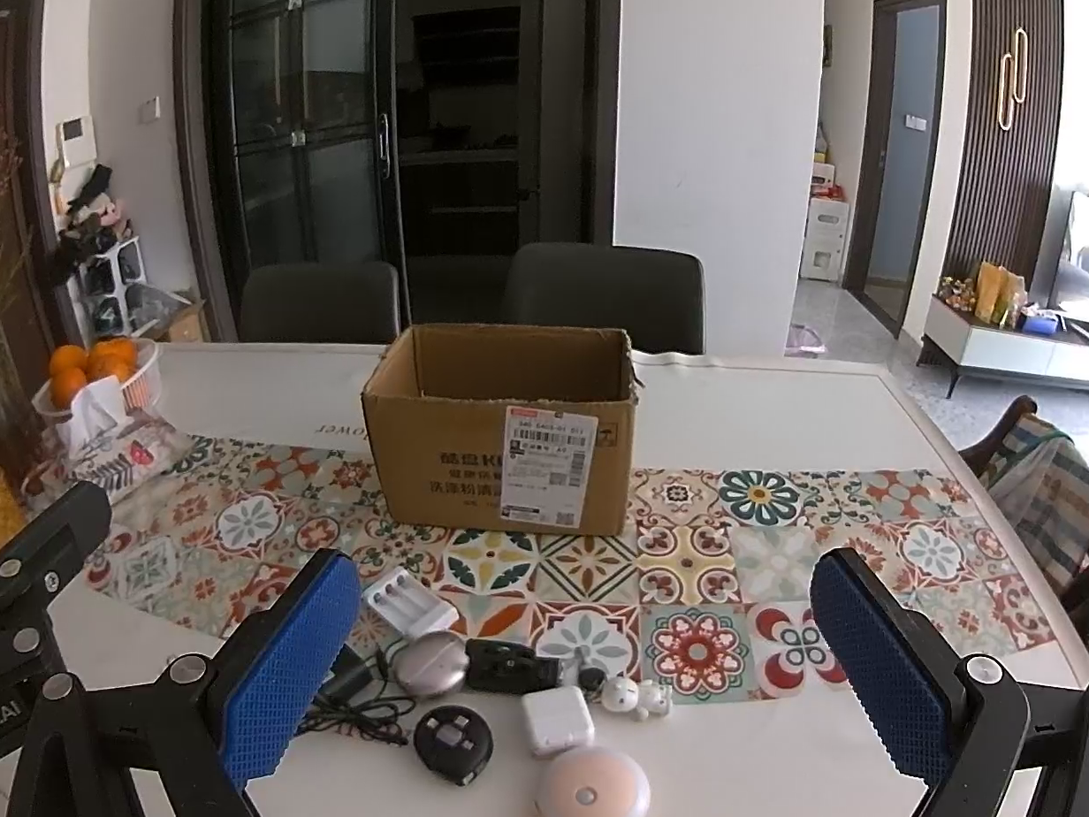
Real size question: the black round gadget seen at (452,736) or the cardboard box seen at (476,416), which is bigger?
Options: the cardboard box | the black round gadget
Answer: the cardboard box
With the black round gadget as the fixed target, is the cardboard box seen at (476,416) moved down or up in the image?
Options: down | up
Answer: down
To move the black round gadget seen at (452,736) onto the spot where the white battery charger seen at (559,719) is, which way and how far in camera left/right, up/down and forward/back?
Options: 7 cm right, then 1 cm up, then 2 cm forward | 7 cm left, then 1 cm up, then 2 cm forward
Answer: 7 cm right, then 1 cm up, then 2 cm forward
